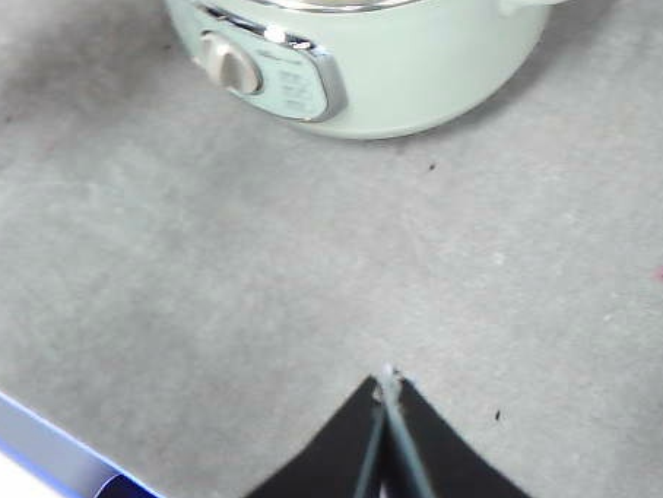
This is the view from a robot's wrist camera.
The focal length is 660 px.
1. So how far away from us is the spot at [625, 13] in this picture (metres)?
0.454 metres.
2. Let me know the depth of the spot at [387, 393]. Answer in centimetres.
11.7 centimetres.
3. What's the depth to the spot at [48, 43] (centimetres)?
51.5 centimetres.
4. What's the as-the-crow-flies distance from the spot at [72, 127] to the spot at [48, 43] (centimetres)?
7.9 centimetres.
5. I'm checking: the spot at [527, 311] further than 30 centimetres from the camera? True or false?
True.
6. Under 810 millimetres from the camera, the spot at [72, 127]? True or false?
True.
